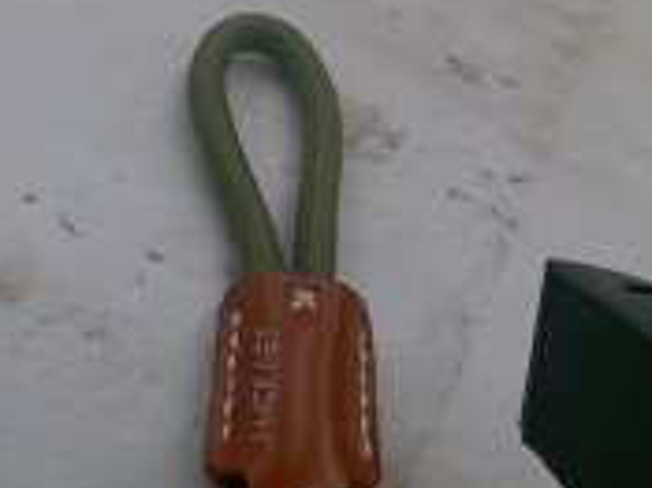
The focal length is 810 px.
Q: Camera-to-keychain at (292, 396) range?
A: 4 inches
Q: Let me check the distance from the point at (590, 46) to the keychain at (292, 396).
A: 5 inches
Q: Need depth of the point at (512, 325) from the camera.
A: 6 inches
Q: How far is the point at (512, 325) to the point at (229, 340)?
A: 2 inches
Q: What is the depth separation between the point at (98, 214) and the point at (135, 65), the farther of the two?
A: 1 inch
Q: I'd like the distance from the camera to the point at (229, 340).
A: 5 inches
